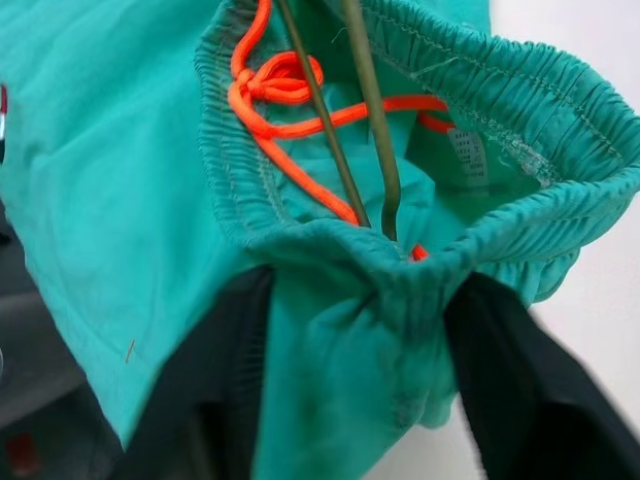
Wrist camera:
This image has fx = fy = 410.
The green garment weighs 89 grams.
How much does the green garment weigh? The green garment weighs 89 grams.
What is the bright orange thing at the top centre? Drawstring
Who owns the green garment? Can't tell from the photo.
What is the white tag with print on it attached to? The white tag is on the inside of the green garment, near its waistband.
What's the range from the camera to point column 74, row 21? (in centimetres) About 16.1 cm.
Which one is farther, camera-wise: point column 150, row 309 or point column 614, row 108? It's point column 150, row 309.
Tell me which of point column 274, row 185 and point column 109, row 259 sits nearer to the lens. Looks like point column 274, row 185.
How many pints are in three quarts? Six pints
